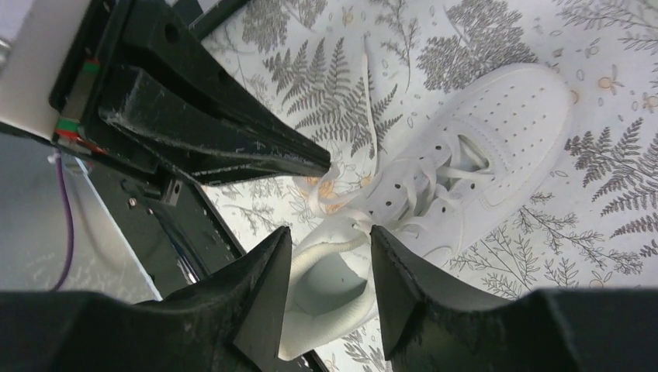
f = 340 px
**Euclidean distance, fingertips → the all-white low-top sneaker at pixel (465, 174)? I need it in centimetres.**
Around 11.6 centimetres

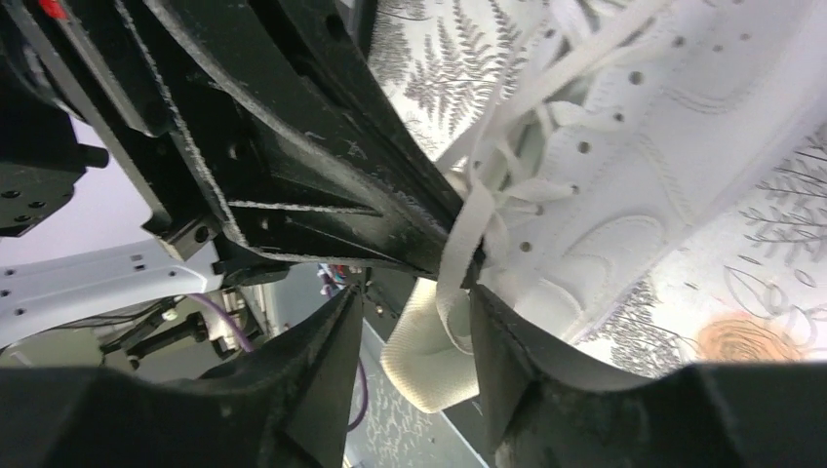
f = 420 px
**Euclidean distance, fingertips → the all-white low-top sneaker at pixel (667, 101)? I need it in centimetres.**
Around 10.3 centimetres

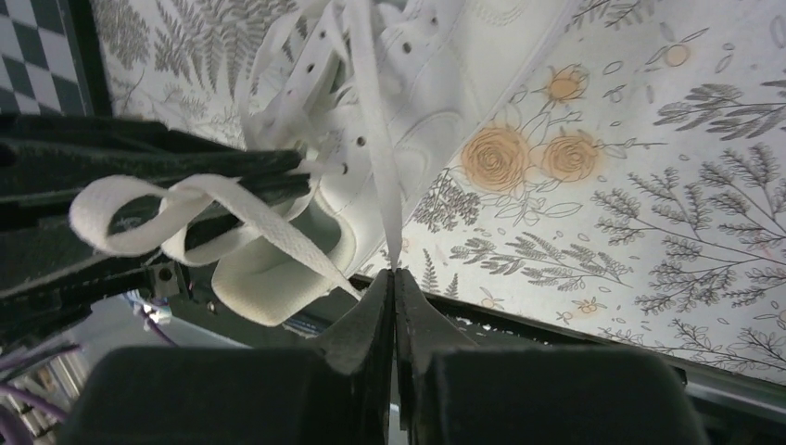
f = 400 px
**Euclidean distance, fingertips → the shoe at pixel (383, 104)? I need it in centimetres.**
Around 6.8 centimetres

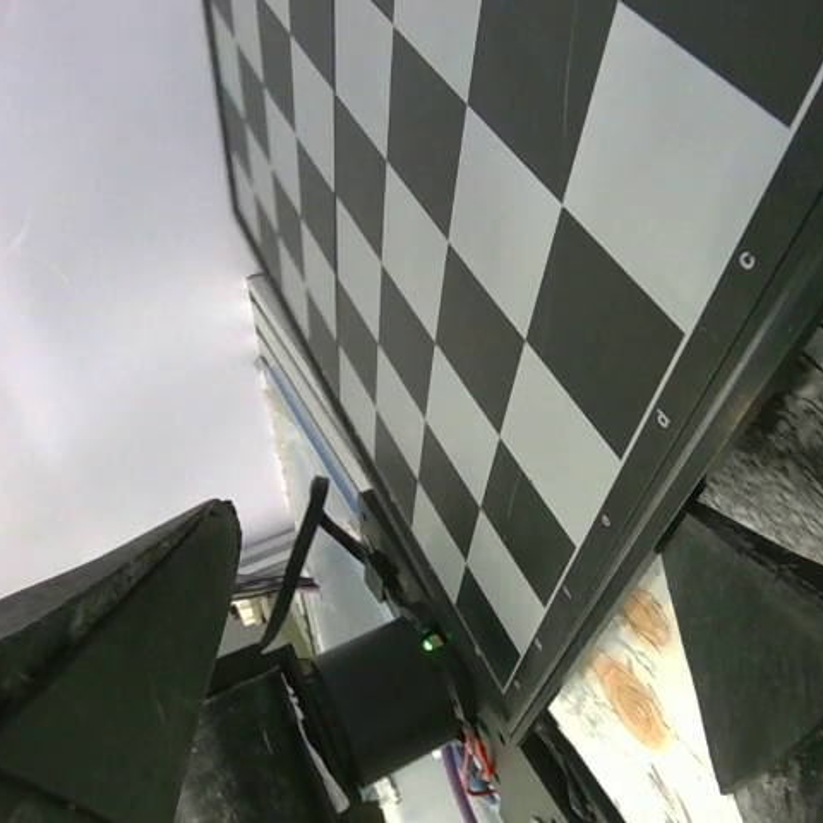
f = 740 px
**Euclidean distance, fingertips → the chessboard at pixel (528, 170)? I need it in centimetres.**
Around 6.9 centimetres

